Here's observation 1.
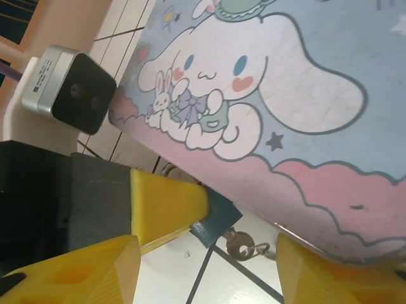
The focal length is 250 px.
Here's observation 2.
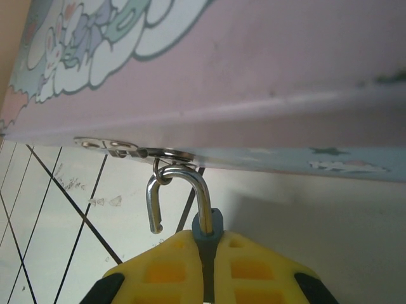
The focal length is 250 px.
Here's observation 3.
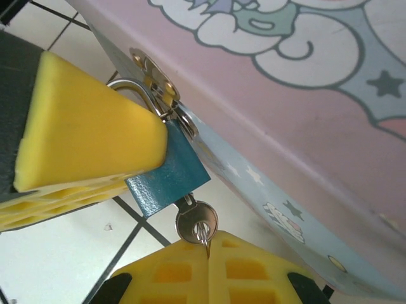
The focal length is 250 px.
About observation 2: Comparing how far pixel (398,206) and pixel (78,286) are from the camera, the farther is pixel (78,286).
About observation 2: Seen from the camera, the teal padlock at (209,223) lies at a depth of 0.086 metres.
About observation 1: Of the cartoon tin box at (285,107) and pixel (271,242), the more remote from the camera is pixel (271,242).
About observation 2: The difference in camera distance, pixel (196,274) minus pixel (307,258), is -0.023 metres.
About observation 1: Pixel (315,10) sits 0.078 metres from the camera.
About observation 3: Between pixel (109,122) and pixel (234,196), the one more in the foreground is pixel (109,122).
